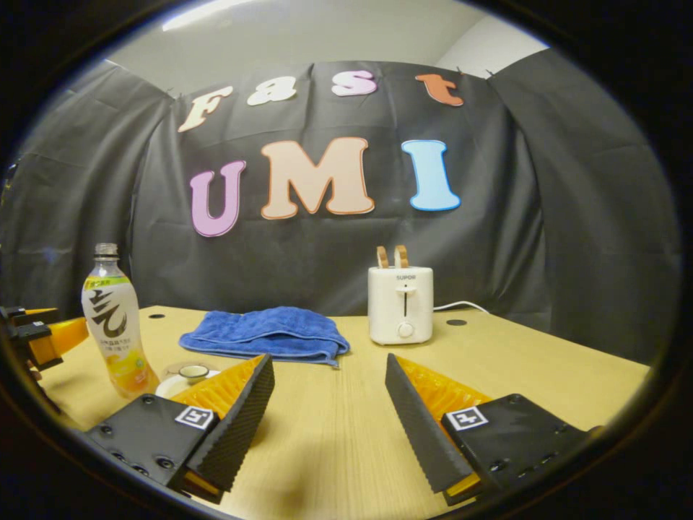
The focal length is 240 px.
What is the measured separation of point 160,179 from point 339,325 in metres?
1.054

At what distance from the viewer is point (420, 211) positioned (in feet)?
2.231

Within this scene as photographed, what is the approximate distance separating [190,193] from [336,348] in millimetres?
884

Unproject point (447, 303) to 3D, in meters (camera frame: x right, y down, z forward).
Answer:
(0.312, 0.150, 0.656)

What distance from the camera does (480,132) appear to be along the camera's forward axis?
0.609 metres

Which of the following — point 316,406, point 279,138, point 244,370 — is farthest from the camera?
point 279,138

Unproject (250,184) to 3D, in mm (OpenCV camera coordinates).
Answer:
(-345, -312, 752)

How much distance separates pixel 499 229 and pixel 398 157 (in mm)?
416

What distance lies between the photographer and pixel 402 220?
700 millimetres

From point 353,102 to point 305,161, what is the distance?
372mm

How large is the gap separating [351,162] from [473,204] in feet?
1.387

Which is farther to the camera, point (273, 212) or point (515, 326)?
point (273, 212)

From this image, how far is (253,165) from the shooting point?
752mm

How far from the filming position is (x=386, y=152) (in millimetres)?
706

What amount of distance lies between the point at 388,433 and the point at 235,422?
0.183m

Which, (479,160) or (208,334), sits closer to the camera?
(208,334)

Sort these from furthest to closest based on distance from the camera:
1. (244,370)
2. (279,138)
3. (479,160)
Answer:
(279,138) → (479,160) → (244,370)

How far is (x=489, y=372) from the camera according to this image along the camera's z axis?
26.5 centimetres

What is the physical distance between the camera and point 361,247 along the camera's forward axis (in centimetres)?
72.0

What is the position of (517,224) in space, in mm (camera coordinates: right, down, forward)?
(519, -123, 563)

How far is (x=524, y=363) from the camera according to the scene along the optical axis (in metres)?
0.260

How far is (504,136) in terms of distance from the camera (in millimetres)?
568

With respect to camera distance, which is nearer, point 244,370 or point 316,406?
point 244,370
